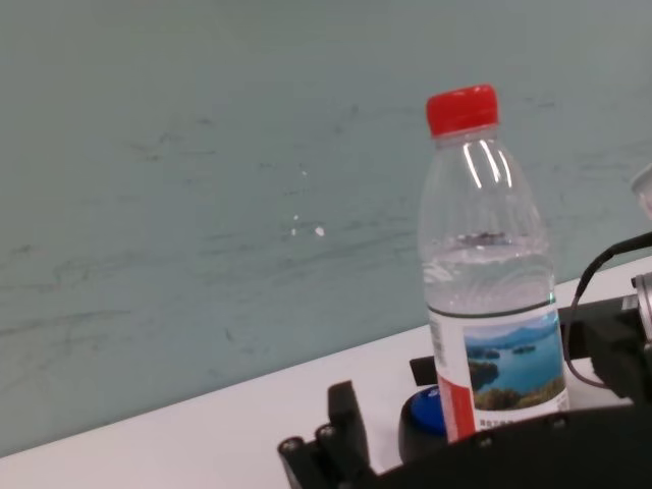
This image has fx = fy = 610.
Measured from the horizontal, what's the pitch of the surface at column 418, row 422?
28°.
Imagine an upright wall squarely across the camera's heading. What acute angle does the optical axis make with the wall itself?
78°.
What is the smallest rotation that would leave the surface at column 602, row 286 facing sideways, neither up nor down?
90°.
